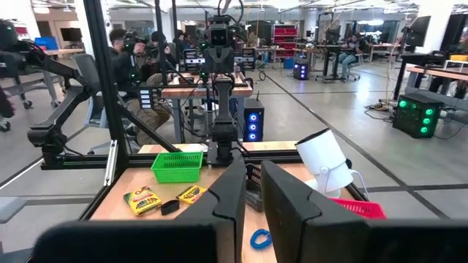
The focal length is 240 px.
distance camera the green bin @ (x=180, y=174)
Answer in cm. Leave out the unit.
73.5
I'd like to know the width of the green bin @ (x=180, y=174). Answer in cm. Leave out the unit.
16.0
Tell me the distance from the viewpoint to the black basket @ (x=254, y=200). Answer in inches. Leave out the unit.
24.0
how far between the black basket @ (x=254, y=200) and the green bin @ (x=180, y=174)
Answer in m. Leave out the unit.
0.252
